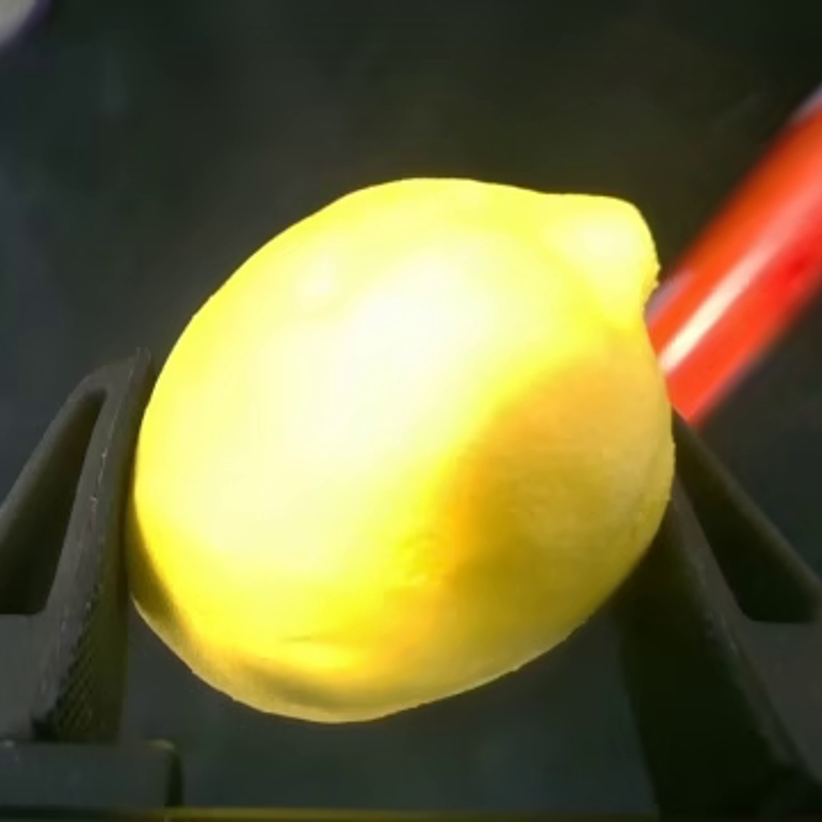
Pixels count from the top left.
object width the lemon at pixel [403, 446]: 6 cm
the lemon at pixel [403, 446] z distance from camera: 7 cm
